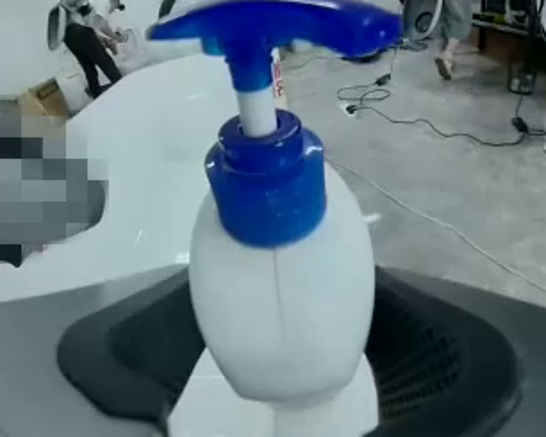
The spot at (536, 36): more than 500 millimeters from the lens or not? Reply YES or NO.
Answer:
YES.
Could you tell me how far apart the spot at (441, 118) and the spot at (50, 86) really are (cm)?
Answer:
Approximately 410.2 centimeters.
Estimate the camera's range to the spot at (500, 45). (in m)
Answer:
Approximately 1.635 meters.
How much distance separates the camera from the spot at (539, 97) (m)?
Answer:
Approximately 1.215 meters.
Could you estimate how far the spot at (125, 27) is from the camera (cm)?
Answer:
Approximately 279.6 centimeters.
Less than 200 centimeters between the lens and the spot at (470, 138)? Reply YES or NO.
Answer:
YES.
